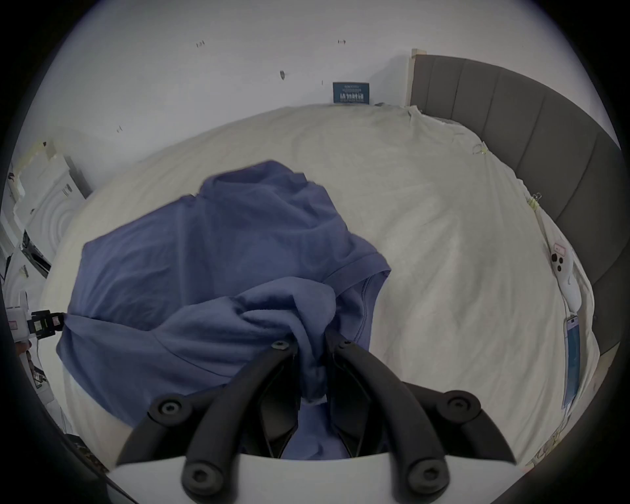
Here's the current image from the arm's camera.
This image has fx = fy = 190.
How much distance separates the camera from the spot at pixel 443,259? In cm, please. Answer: The depth is 17.1 centimetres.
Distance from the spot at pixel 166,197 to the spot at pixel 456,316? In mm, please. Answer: 498 millimetres or so.
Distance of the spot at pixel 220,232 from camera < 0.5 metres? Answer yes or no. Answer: Yes
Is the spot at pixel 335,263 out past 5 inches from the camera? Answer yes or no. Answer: Yes
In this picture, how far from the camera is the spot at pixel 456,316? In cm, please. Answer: Approximately 13.8 centimetres.
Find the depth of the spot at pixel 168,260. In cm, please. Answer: Depth: 19.7 centimetres.
